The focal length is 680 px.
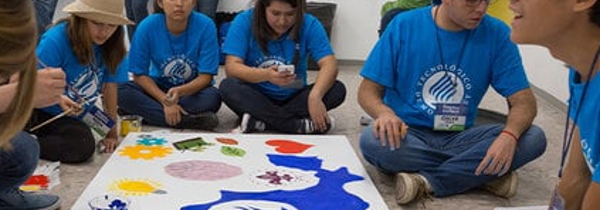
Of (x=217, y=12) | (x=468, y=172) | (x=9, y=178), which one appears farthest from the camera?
(x=217, y=12)

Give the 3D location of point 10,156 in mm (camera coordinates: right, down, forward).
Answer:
(-766, 137, 1759)

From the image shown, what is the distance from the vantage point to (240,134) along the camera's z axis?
2734 millimetres

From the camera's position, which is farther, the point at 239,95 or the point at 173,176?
the point at 239,95

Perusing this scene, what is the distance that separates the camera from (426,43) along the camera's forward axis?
7.24 ft

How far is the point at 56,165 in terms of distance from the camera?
2272 mm

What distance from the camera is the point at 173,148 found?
2415mm

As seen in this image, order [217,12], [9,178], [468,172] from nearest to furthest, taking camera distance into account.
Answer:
[9,178] → [468,172] → [217,12]

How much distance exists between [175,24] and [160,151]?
2.40ft

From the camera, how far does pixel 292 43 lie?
9.48 feet

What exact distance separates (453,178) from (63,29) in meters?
1.40

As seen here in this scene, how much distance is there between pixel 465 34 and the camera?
221cm

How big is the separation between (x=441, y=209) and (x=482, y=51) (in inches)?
20.6

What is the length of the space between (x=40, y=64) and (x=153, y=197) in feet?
2.13

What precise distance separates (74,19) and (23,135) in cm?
55

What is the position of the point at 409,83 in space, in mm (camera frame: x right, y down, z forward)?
(355, -72, 2251)

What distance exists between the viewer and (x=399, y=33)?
7.31 feet

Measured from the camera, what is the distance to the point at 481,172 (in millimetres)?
2130

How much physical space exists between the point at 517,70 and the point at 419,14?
36cm

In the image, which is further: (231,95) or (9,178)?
(231,95)

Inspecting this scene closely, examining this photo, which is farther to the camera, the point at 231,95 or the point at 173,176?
the point at 231,95

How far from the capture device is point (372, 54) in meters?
2.25

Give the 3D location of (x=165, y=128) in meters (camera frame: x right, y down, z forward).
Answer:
(-0.58, 0.10, 2.91)
